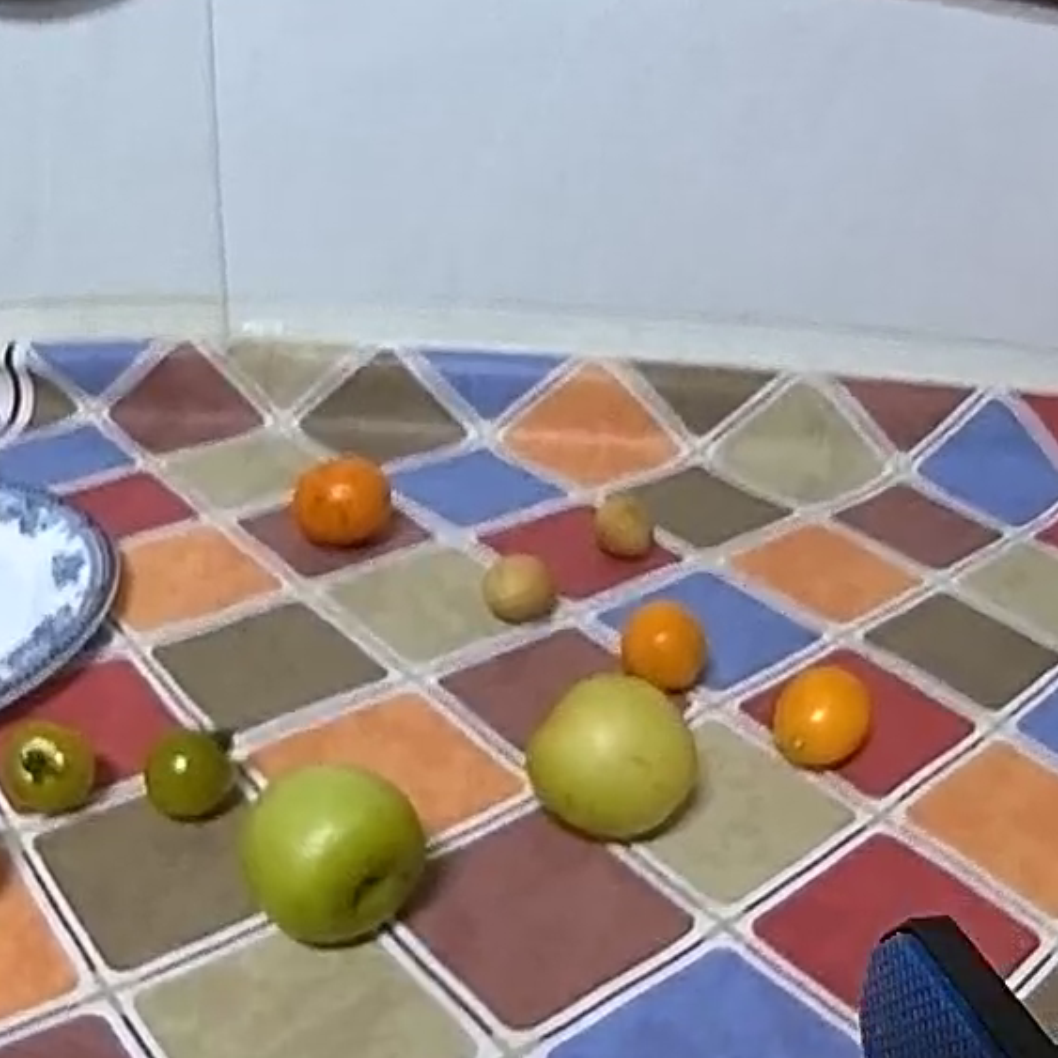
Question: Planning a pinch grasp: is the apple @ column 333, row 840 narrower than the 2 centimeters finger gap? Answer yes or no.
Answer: No

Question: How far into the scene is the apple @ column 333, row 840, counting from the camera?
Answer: 29.6 centimeters

